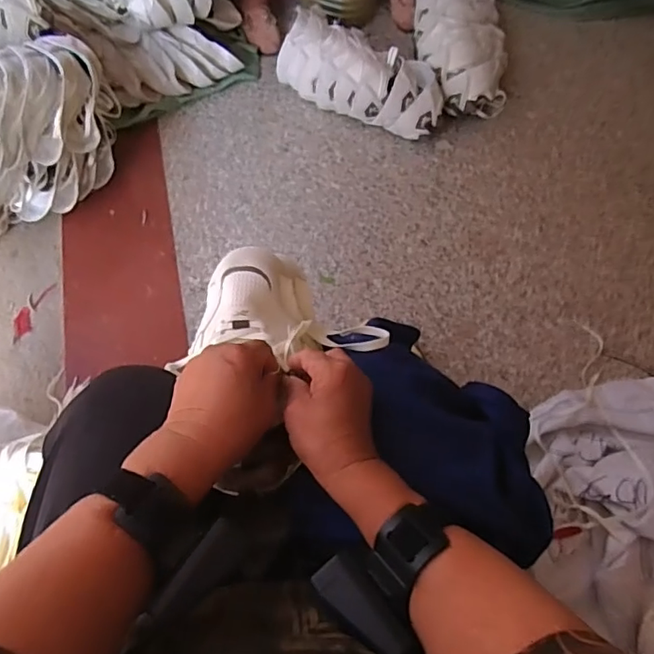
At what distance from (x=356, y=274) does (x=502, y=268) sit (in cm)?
29.6

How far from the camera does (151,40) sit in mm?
1115

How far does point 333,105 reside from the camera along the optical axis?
115.5 centimetres

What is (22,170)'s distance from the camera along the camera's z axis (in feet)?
3.031

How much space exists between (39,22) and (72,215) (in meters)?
0.331

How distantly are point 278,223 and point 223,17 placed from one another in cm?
53.3

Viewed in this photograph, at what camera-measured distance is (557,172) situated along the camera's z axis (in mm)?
1168

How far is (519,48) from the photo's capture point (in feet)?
4.397

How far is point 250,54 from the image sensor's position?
1253 millimetres

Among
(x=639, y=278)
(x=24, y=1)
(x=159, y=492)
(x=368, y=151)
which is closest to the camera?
(x=159, y=492)

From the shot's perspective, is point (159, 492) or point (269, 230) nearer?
point (159, 492)

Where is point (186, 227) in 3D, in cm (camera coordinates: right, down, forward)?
(-28.1, -20.0, 105.7)

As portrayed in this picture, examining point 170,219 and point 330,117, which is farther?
point 330,117

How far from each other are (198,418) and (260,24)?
1200mm

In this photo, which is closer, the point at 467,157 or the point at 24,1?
the point at 24,1

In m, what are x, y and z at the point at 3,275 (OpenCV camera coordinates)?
(-0.625, -0.100, 1.023)

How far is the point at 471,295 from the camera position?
1.021m

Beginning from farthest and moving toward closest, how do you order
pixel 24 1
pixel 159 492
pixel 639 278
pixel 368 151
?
pixel 368 151, pixel 639 278, pixel 24 1, pixel 159 492

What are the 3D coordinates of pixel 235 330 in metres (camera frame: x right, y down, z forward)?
(-0.082, 0.003, 0.474)

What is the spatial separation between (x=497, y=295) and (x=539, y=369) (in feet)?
0.537

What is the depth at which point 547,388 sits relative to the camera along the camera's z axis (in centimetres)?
94.1

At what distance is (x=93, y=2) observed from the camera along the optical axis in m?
1.024

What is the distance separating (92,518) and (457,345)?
76.9cm
